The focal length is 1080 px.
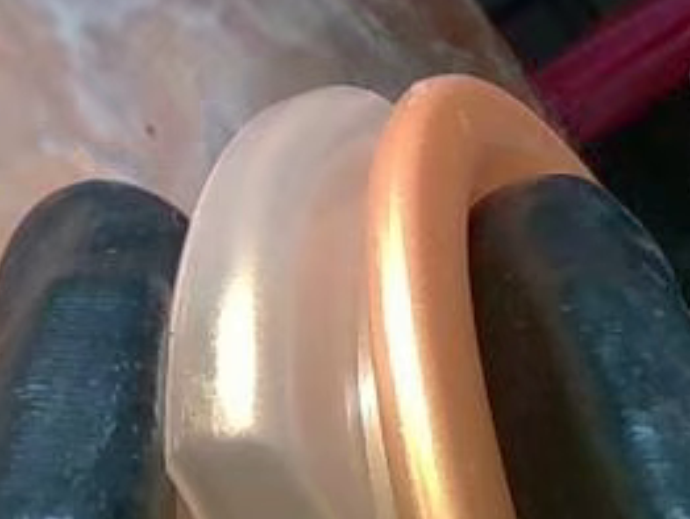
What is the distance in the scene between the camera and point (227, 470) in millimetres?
64

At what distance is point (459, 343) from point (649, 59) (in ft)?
2.38

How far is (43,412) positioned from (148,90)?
0.22 meters

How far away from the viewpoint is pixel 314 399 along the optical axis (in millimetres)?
66

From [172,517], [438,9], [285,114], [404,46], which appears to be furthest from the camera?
[438,9]

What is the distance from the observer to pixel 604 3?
832 mm

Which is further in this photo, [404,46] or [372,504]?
[404,46]

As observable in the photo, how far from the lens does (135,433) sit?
0.07 meters

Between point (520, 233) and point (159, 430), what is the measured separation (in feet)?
0.11

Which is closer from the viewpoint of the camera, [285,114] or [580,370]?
[580,370]

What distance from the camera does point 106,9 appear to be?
27.6cm

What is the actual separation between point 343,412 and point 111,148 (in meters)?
0.18

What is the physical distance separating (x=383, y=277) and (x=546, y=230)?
1.8 cm

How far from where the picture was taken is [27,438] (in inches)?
2.44

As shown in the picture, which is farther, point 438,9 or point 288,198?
point 438,9

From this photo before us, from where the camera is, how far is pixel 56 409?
0.209ft

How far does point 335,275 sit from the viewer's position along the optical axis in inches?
2.85

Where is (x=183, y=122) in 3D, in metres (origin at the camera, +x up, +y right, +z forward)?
(0.036, -0.043, 0.277)

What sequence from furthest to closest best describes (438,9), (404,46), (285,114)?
(438,9) → (404,46) → (285,114)

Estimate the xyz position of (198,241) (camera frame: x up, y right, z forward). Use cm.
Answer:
(0.1, -1.1, 7.5)

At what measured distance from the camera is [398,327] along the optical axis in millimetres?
69

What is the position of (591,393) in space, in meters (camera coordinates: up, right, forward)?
(-0.008, 0.015, 0.068)
